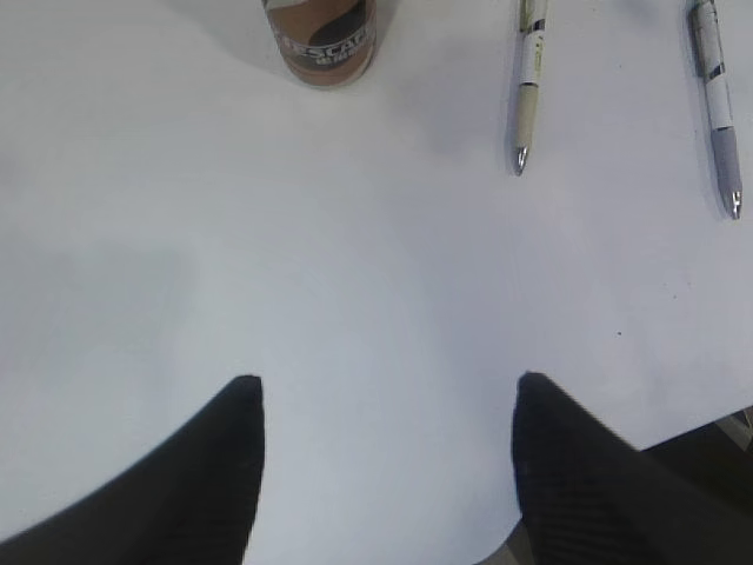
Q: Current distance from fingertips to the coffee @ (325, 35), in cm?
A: 22
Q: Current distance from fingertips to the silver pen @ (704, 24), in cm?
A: 36
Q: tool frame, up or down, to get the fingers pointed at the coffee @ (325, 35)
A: up
